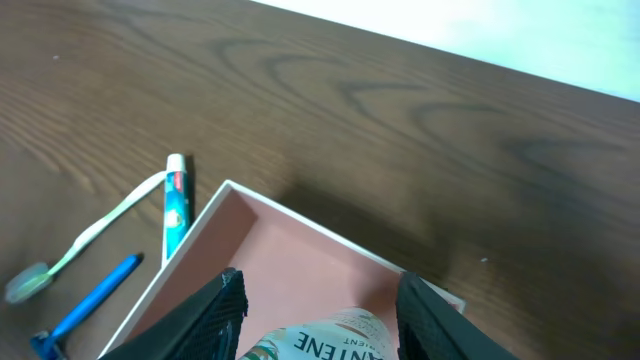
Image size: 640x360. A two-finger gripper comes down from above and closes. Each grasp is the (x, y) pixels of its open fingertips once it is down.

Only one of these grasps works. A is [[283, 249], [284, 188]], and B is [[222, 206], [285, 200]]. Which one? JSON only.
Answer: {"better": "A", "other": "slips"}

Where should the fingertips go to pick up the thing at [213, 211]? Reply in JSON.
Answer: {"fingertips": [[250, 182], [255, 226]]}

